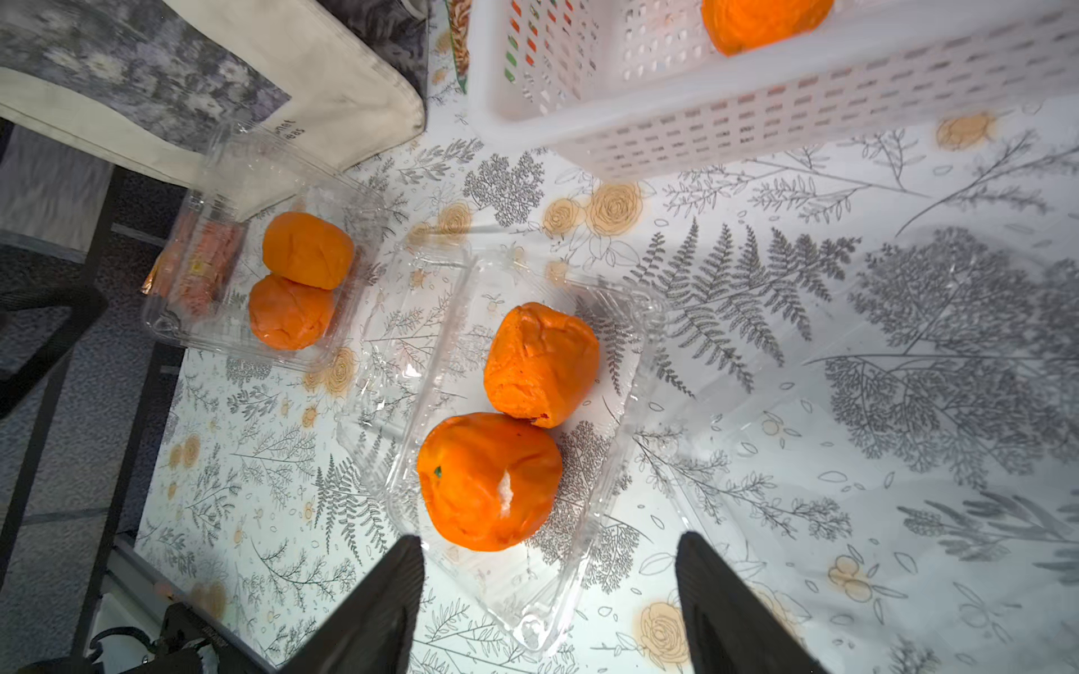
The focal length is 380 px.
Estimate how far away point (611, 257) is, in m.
0.258
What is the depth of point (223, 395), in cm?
45.8
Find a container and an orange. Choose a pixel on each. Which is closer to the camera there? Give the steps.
Container: pixel (447, 293), depth ≈ 32.1 cm
Orange: pixel (489, 461), depth ≈ 19.8 cm
Depths: 19.8 < 32.1
Closer: orange
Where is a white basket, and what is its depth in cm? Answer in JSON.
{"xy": [604, 80], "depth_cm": 27.6}
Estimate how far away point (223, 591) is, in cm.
38.4
